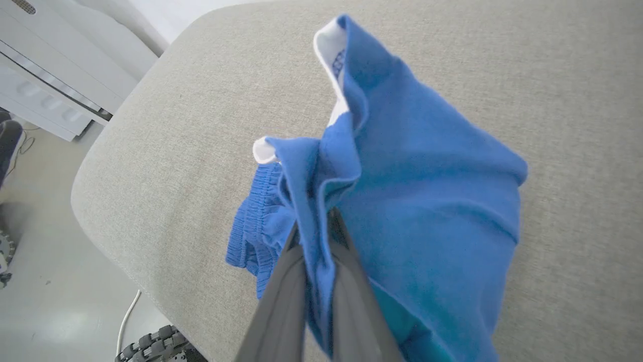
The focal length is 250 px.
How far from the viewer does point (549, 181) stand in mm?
158

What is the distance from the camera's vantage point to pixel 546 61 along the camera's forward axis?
198 millimetres

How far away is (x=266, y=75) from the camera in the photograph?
32.7 cm

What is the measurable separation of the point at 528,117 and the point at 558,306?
0.440 feet

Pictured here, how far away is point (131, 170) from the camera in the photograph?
1.224ft

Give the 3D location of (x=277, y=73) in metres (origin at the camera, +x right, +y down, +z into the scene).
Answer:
(-0.059, -0.166, 0.320)

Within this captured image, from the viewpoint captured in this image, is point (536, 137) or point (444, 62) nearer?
point (536, 137)

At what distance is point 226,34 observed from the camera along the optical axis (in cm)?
45.4

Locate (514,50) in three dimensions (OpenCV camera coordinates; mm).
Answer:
(175, -136, 214)

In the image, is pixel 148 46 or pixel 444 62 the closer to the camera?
pixel 444 62

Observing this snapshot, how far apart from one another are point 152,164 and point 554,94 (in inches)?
18.09

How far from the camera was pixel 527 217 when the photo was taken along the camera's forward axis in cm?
15.5

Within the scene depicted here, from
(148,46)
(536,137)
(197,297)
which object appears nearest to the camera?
(536,137)

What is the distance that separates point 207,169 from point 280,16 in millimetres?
307

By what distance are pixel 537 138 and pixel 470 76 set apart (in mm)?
83

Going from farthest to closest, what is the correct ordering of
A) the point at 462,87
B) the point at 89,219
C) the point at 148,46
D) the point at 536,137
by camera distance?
the point at 148,46 → the point at 89,219 → the point at 462,87 → the point at 536,137

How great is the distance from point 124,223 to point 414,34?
446 millimetres

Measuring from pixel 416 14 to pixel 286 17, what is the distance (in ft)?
0.72

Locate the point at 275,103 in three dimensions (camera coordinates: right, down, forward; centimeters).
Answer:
(-5.6, -11.4, 29.2)

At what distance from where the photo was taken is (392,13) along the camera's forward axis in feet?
1.00

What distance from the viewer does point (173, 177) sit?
0.32 metres

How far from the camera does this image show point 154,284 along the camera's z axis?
0.911 feet

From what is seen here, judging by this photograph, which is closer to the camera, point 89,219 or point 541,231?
point 541,231
